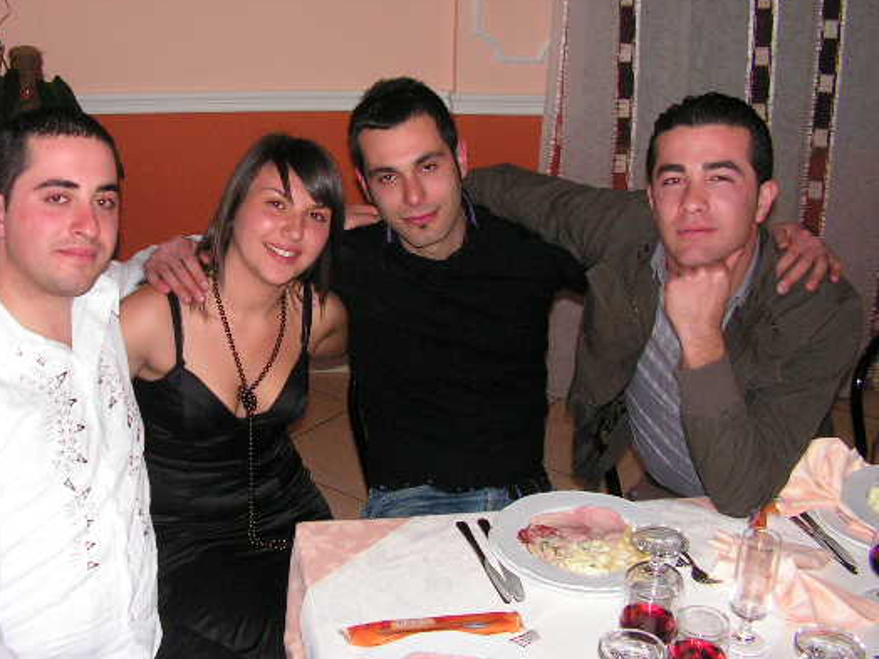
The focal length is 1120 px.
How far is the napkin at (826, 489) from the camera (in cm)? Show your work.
Edge pixels: (778, 497), (878, 531)
True span ≈ 15.2 cm
Apparent span = sqrt((878 - 778)^2 + (531 - 497)^2) = 106 px
Distance from the camera = focal length * true span / apparent span = 1120 * 15.2 / 106 = 160.6 cm
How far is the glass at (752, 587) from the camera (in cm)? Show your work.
Edge pixels: (763, 524), (740, 654)
True span ≈ 15.5 cm
Apparent span = sqrt((763 - 740)^2 + (654 - 524)^2) = 132 px
Distance from the camera = focal length * true span / apparent span = 1120 * 15.5 / 132 = 131.5 cm
